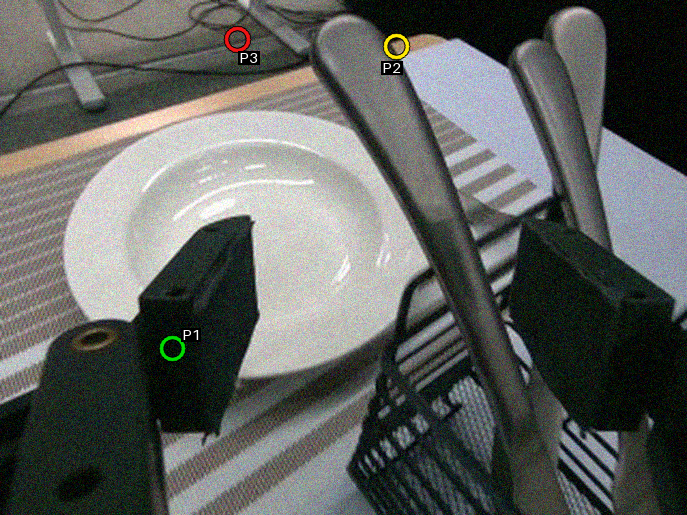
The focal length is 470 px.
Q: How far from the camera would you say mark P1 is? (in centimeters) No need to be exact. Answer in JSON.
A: {"answer_cm": 7}
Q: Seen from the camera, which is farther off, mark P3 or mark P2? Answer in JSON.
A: {"answer": "mark P3"}
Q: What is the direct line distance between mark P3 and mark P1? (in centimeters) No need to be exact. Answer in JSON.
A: {"answer_cm": 198}
